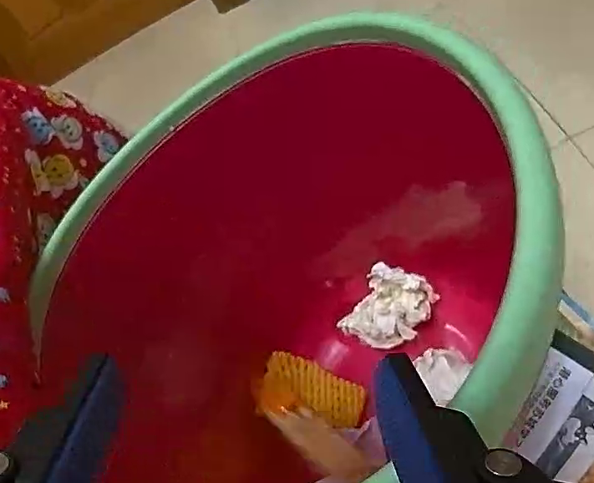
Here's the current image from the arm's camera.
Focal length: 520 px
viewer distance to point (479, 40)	98.1 cm
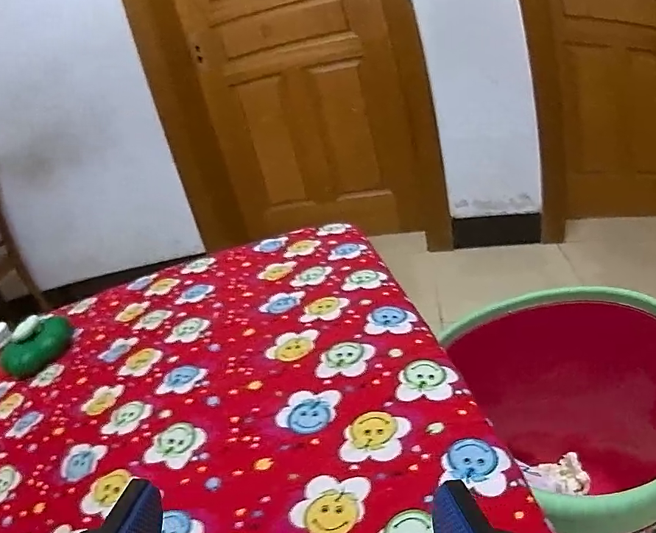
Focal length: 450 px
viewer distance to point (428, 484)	19.1 cm
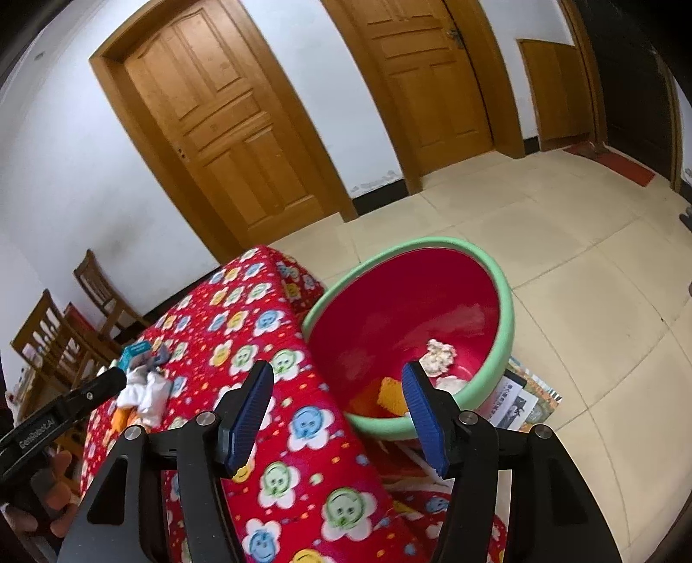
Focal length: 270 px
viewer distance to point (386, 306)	39.8 cm
